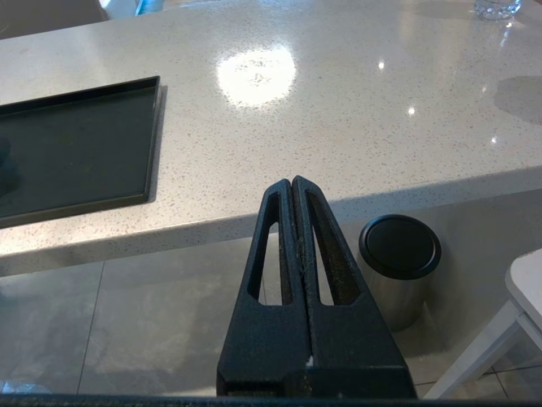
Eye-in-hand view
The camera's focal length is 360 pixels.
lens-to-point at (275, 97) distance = 49.6 centimetres
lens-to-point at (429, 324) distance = 107.3 centimetres
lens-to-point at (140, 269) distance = 129.7 centimetres
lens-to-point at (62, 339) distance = 115.2 centimetres
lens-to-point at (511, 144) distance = 39.3 centimetres
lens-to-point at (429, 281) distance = 91.5 centimetres
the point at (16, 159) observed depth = 46.1 centimetres
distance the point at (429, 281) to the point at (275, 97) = 66.5 centimetres
